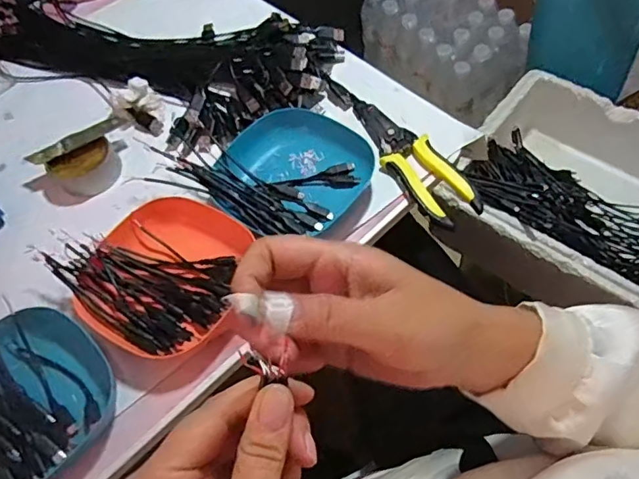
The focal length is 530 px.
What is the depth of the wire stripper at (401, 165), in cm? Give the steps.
Opposite edges: (373, 104), (472, 210)
Actual span ≈ 14.3 cm
Apparent span = √((472 − 373)² + (210 − 104)²) = 145 px
Depth = focal length × actual span / apparent span = 530 × 14.3 / 145 = 52.3 cm
